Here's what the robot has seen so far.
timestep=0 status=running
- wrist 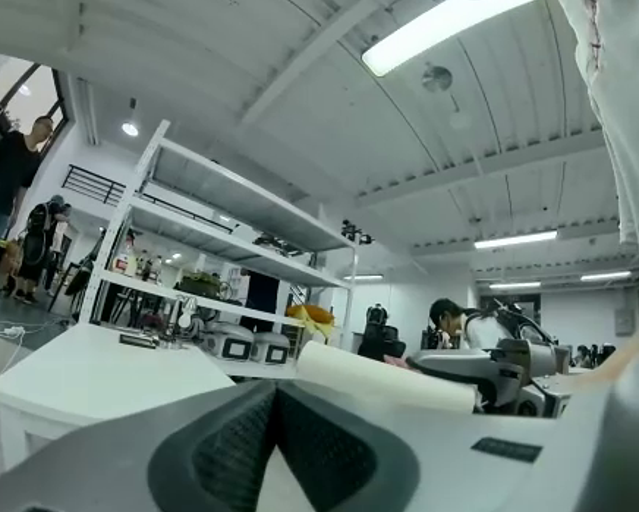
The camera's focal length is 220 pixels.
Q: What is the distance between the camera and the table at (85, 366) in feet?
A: 1.0 feet
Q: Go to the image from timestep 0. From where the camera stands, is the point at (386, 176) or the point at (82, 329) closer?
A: The point at (82, 329)
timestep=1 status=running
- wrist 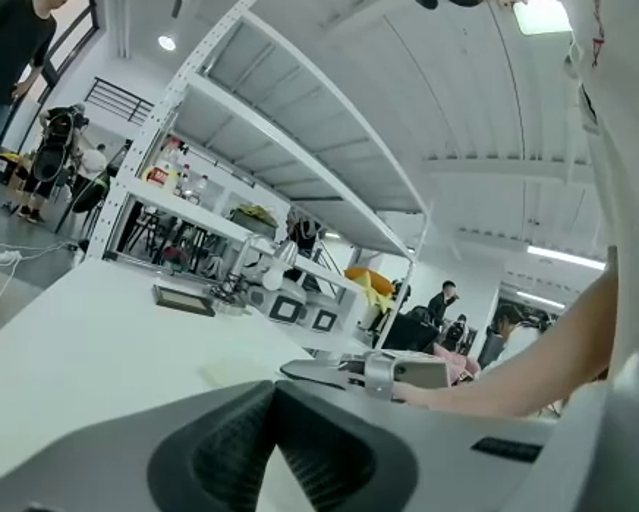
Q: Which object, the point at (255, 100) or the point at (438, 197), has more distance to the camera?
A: The point at (438, 197)
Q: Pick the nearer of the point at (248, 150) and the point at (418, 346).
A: The point at (248, 150)
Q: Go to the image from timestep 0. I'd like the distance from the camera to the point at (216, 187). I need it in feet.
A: 4.8 feet
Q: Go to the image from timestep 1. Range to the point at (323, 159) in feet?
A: 5.4 feet
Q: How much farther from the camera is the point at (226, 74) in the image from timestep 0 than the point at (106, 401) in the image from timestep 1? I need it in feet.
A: 4.5 feet
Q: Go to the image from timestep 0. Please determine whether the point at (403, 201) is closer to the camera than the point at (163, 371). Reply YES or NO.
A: NO
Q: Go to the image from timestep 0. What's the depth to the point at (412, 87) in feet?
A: 5.0 feet
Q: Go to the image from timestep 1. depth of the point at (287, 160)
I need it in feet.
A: 3.3 feet
